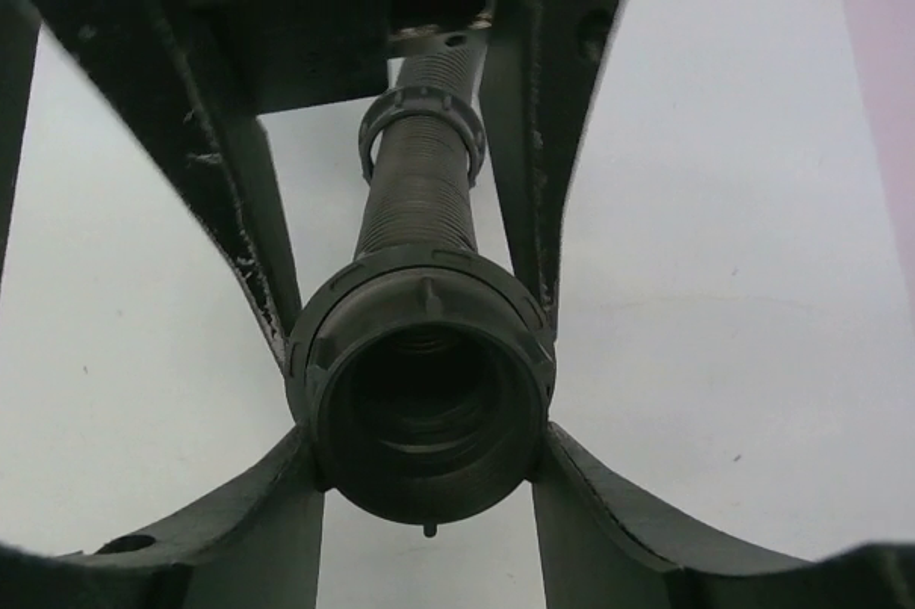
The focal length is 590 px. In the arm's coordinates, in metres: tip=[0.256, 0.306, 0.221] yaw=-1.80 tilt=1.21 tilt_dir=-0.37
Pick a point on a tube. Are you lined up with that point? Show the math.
Tube: pixel (419, 197)
Going straight down, the gripper lands at: (433, 432)
Error right in the image: about 0.002 m
Error up in the image: about 0.080 m
Image right, in the arm's axes = (cos(yaw), sin(yaw)) = (cos(-1.80), sin(-1.80)) = (-0.227, -0.974)
Image up, in the arm's axes = (-sin(yaw), cos(yaw)) = (0.974, -0.227)
Move = error right * image right + error up * image up = 0.002 * (-0.227, -0.974) + 0.080 * (0.974, -0.227) = (0.077, -0.020) m
Goal = tip + move = (0.256, 0.306) + (0.077, -0.020) = (0.333, 0.286) m
Distance to move = sqrt(0.077^2 + (-0.020)^2) = 0.080 m
Lined up (within 0.02 m)? 0.080 >= 0.02, so no
